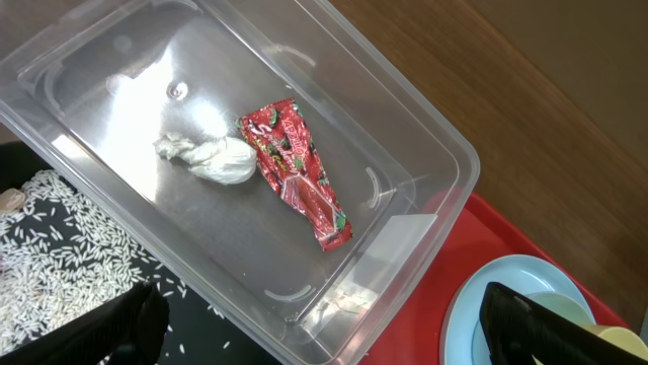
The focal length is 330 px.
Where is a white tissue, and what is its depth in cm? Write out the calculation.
Location: (221, 160)
Endpoints: (160, 155), (255, 162)
Size in the image = sqrt((255 - 160)^2 + (162 - 155)^2) = 95 px
Actual size: about 7.7 cm
Distance = focal length * actual size / size in the image = 330 * 7.7 / 95 = 26.7 cm
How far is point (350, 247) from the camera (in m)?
0.296
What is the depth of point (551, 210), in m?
0.378
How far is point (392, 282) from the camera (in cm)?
20.5
